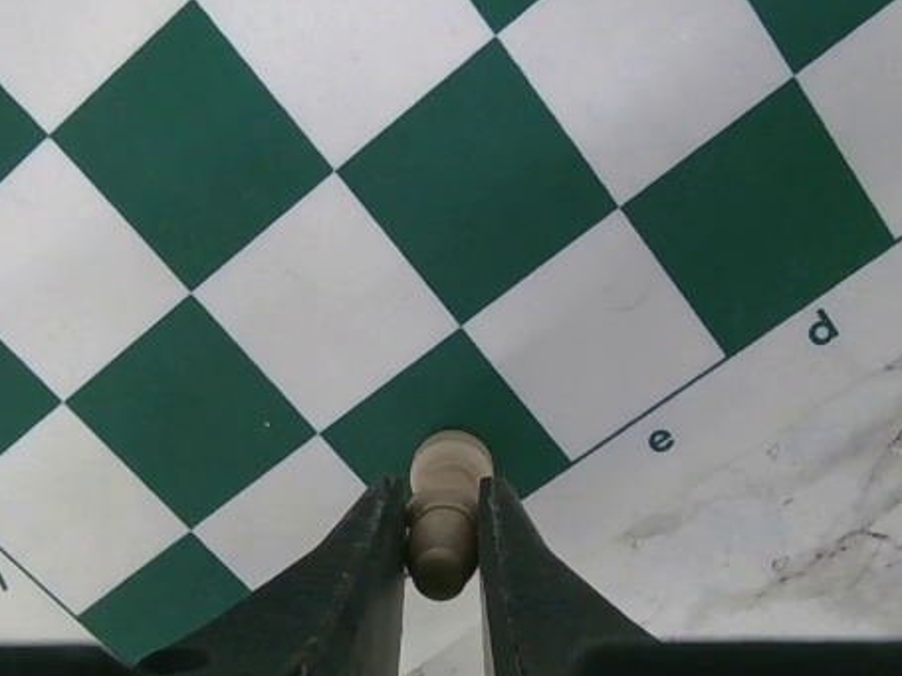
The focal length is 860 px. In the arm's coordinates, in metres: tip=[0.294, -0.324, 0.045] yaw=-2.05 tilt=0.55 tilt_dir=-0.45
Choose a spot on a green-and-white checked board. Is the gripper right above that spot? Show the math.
Green-and-white checked board: at (157, 197)
Going straight down, the gripper lands at: (442, 494)
Gap right in the picture ≈ -0.054 m
Gap up in the picture ≈ 0.049 m
Picture right, in the arm's axes = (cos(yaw), sin(yaw)) = (cos(-2.05), sin(-2.05)) = (-0.461, -0.887)
Picture up, in the arm's axes = (-sin(yaw), cos(yaw)) = (0.887, -0.461)
Move = gap right * picture right + gap up * picture up = -0.054 * (-0.461, -0.887) + 0.049 * (0.887, -0.461) = (0.068, 0.025) m
Goal = tip + move = (0.294, -0.324) + (0.068, 0.025) = (0.362, -0.299) m
Length of the move = sqrt(0.068^2 + 0.025^2) = 0.072 m
Lined up (within 0.02 m)? 0.072 >= 0.02, so no
